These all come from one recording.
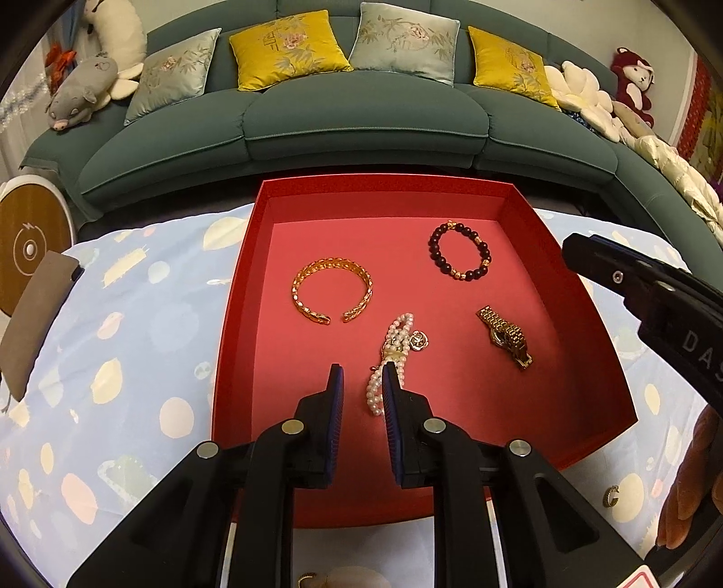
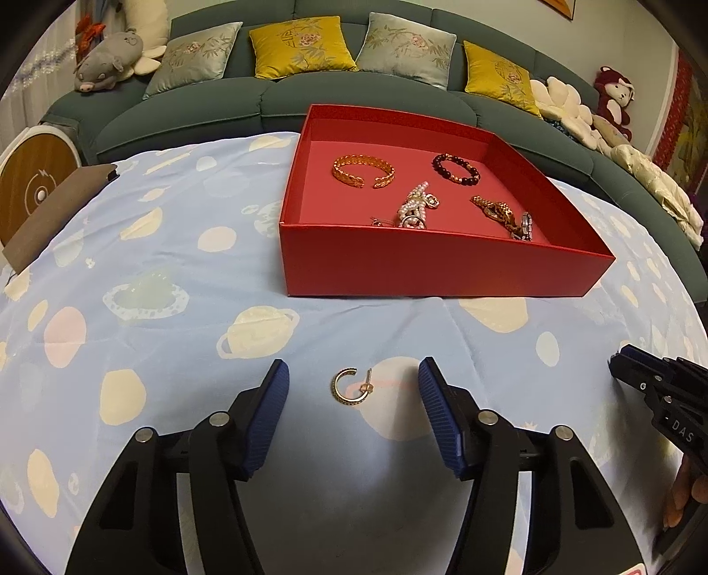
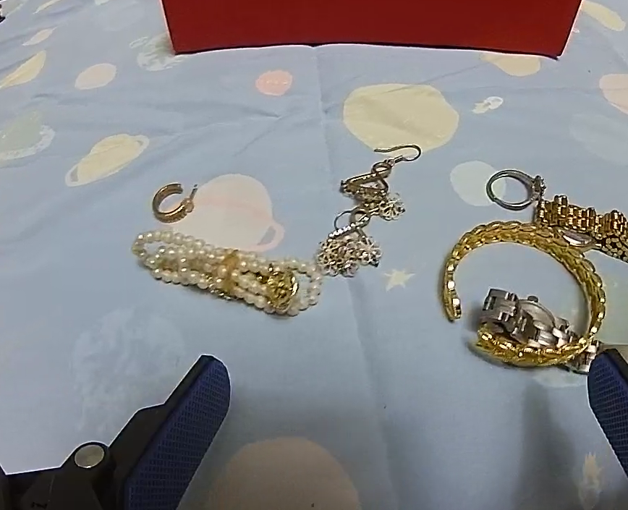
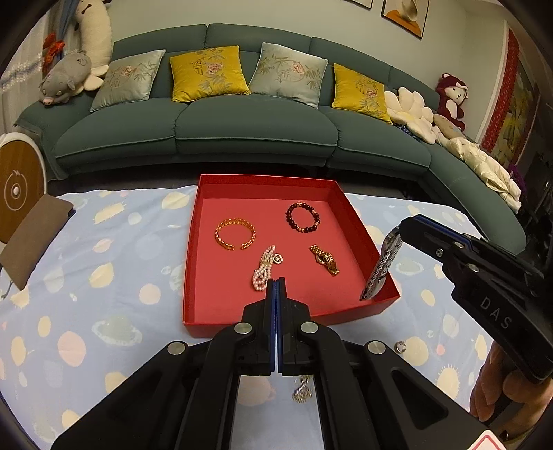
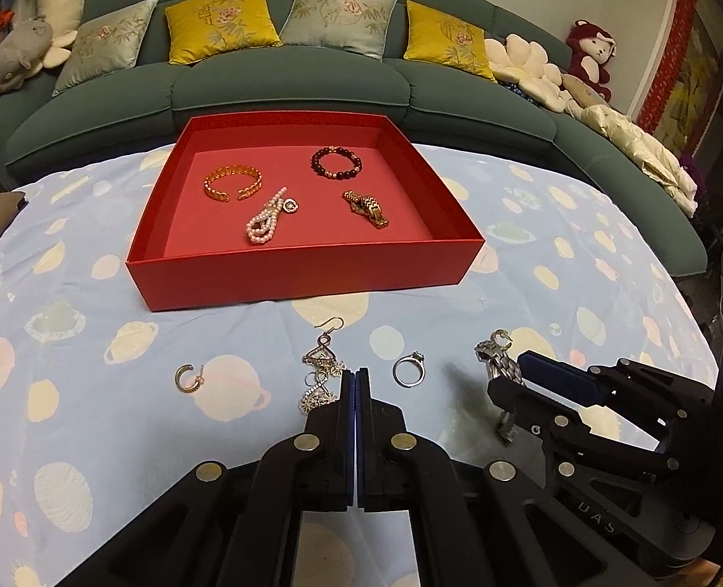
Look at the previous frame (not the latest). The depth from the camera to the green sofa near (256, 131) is 31.1 inches.
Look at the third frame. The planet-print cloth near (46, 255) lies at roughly 6.9 inches from the camera.
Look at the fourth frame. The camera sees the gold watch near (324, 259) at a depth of 11.8 inches.
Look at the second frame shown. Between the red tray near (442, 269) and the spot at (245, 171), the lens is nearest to the red tray near (442, 269).
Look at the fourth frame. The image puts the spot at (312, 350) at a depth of 2.8 inches.
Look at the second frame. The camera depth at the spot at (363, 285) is 5.7 inches.
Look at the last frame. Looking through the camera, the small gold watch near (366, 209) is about 11.0 inches away.
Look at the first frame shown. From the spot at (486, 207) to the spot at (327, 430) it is 10.5 inches.
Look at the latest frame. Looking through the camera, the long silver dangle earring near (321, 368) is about 7.3 inches away.
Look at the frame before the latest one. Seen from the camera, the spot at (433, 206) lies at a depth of 20.2 inches.
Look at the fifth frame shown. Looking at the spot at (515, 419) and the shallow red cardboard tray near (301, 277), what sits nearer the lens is the spot at (515, 419).
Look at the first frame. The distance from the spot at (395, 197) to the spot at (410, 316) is 4.7 inches.
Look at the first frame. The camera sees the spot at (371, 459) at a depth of 5.7 inches.
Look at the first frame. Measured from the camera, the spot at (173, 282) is 8.3 inches away.
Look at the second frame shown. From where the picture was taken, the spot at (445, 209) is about 8.9 inches away.
